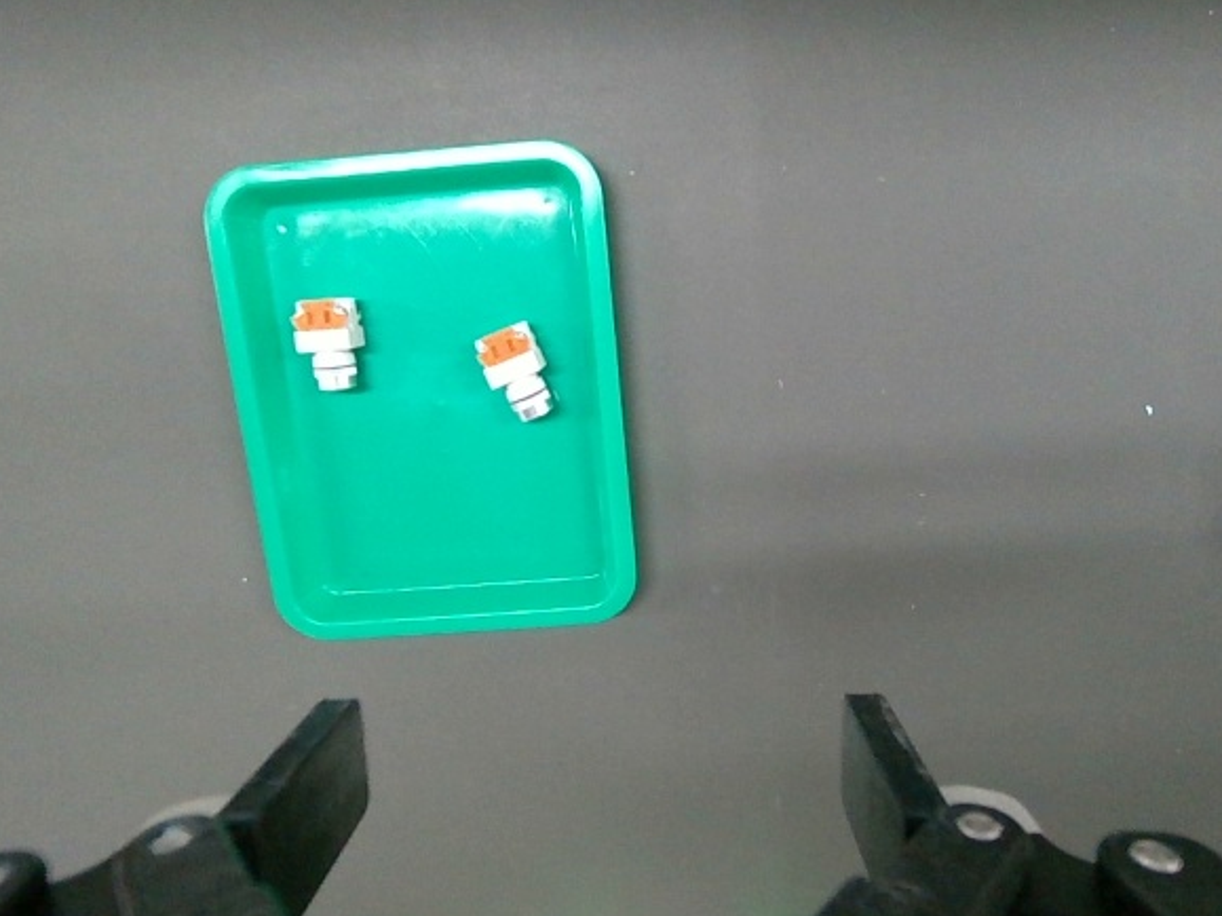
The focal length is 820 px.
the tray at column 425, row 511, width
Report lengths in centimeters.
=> 26.3 cm or so.
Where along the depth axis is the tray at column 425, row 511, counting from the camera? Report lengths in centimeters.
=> It's about 60.1 cm away.
